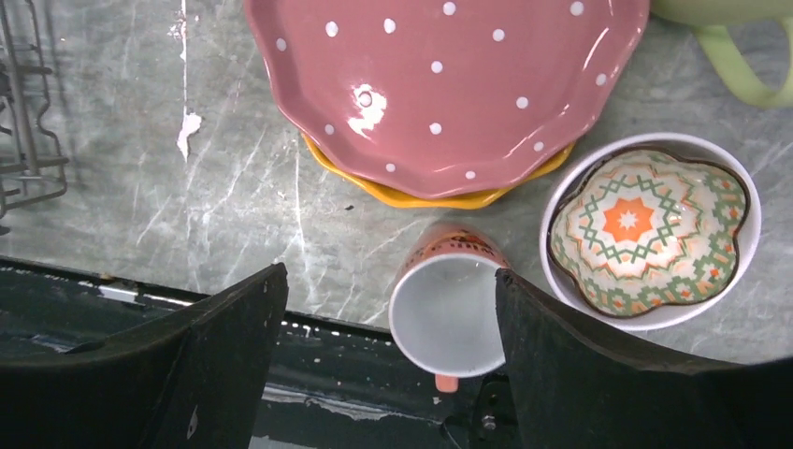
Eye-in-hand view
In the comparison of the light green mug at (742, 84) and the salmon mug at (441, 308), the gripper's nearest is the salmon mug.
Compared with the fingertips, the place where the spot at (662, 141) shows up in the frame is higher.
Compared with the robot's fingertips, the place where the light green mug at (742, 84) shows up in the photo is higher.
